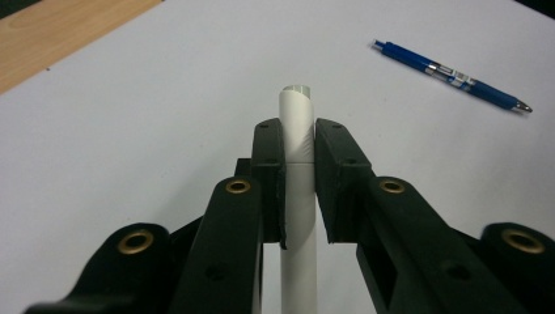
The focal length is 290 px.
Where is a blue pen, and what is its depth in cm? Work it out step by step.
Position in the image: (452, 76)
Opposite edges: (374, 43), (530, 112)
Span in pixels = sqrt((530 - 374)^2 + (112 - 43)^2) = 171 px
Physical span: about 14.7 cm
Depth = focal length * physical span / span in pixels = 290 * 14.7 / 171 = 24.9 cm
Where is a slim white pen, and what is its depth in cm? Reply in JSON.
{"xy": [297, 190], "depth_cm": 9.7}
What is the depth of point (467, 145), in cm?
22.9
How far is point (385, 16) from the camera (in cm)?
29.2
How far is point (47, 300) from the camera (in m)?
0.153
